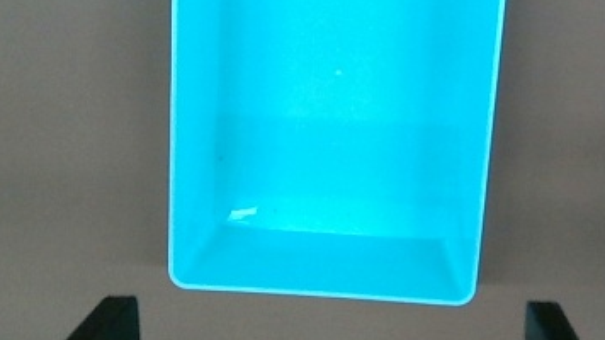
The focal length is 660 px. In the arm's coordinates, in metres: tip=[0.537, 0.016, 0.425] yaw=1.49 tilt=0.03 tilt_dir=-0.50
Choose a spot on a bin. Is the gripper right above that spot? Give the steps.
Bin: at (335, 92)
Going straight down, the gripper lands at: (370, 75)
Error right in the picture: about -0.031 m
Error up in the picture: about -0.016 m
Picture right, in the arm's axes = (cos(yaw), sin(yaw)) = (cos(1.49), sin(1.49)) = (0.081, 0.997)
Picture up, in the arm's axes = (-sin(yaw), cos(yaw)) = (-0.997, 0.081)
Move = error right * picture right + error up * picture up = -0.031 * (0.081, 0.997) + (-0.016) * (-0.997, 0.081) = (0.013, -0.032) m
Goal = tip + move = (0.537, 0.016) + (0.013, -0.032) = (0.550, -0.016) m
Distance to move = sqrt(0.013^2 + (-0.032)^2) = 0.035 m
Lined up (within 0.02 m)? 0.035 >= 0.02, so no
